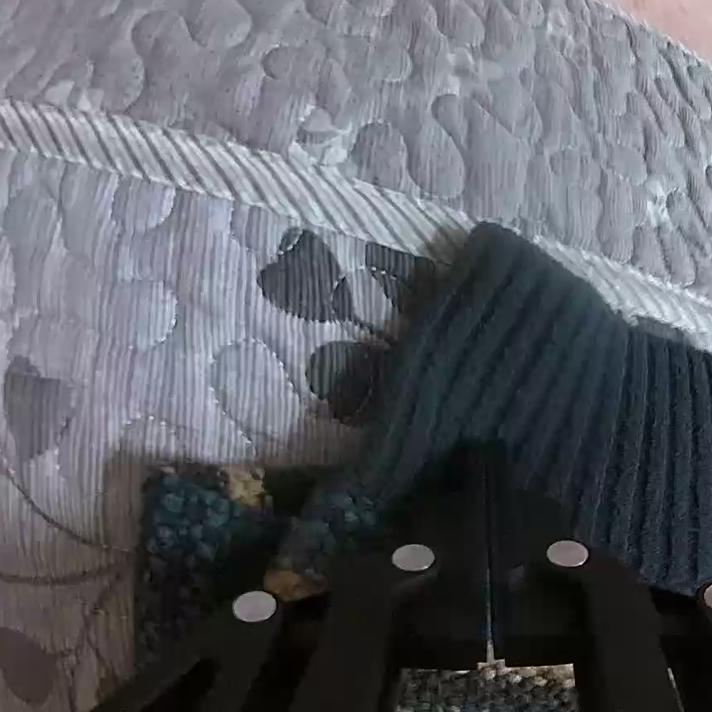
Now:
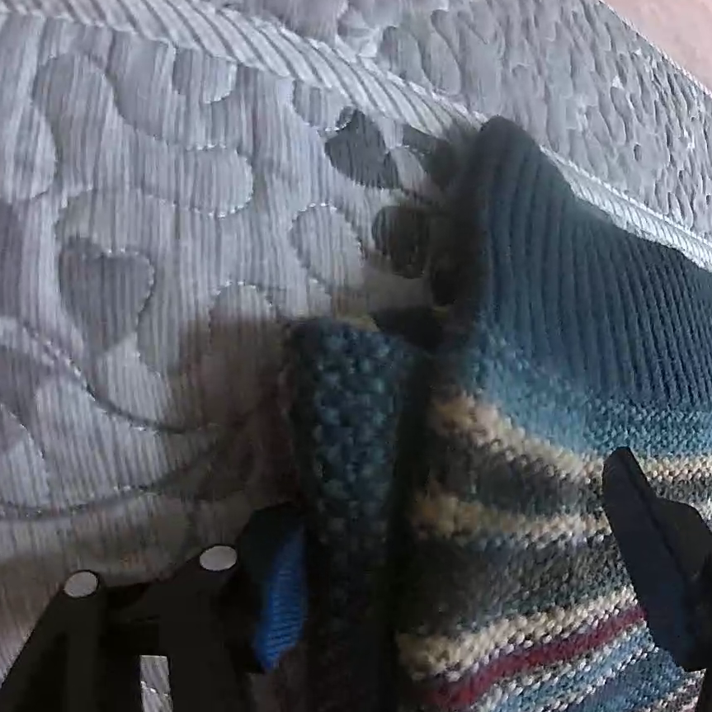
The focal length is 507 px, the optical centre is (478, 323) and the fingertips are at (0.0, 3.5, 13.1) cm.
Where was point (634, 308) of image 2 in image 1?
[684, 455]
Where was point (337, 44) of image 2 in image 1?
[293, 154]
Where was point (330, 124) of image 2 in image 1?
[270, 249]
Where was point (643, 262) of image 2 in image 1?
[710, 393]
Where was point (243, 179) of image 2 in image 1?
[165, 312]
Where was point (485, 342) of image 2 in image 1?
[337, 517]
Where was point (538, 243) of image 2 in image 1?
[504, 388]
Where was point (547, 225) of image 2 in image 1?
[532, 362]
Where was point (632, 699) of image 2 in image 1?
out of view
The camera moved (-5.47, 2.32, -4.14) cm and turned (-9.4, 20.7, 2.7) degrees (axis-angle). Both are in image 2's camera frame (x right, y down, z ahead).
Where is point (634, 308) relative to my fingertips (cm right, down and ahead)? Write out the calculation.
In image 1: (684, 455)
Lens distortion: significant, but it mostly cancels in the depth
Without the rotation = (684, 455) rotated by (9.4, -20.7, -2.7) degrees = (491, 357)
Parallax in x = 491 - 634 = -143 px
Pixels from centre = 491 - 478 = 13 px
Depth = (focal length * move right - pixels from centre * move ahead) / parallax = (507 * (-5.47) - 13 * (-4.14)) / (-143) = (-2773.29 - (-53.82)) / (-143) = -2719.47 / (-143) = 19.0 cm
Right of the camera: about 6.1 cm
Down from the camera: about -0.6 cm
From the fingertips = (right, down, depth) - fingertips = (6.1, -0.6, 19.0) - (0.0, 3.5, 13.1) = (6.1, -4.1, 5.9) cm
Is that point where the fingertips would close? no
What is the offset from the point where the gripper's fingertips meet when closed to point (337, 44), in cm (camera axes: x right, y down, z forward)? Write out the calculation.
In image 1: (293, 154)
Lens distortion: significant, but it mostly cancels in the depth
Without the rotation = (293, 154) rotated by (9.4, -20.7, -2.7) degrees = (-3, 13)
Parallax in x = -3 - 337 = -340 px
Pixels from centre = -3 - 478 = -481 px
Depth = (focal length * move right - pixels from centre * move ahead) / parallax = (507 * (-5.47) - (-481) * (-4.14)) / (-340) = (-2773.29 - 1991.34) / (-340) = -4764.63 / (-340) = 14.0 cm
Right of the camera: about -4.5 cm
Down from the camera: about -8.9 cm
From the fingertips = (right, down, depth) - fingertips = (-4.5, -8.9, 14.0) - (0.0, 3.5, 13.1) = (-4.5, -12.4, 0.9) cm
Is that point where the fingertips would close? no
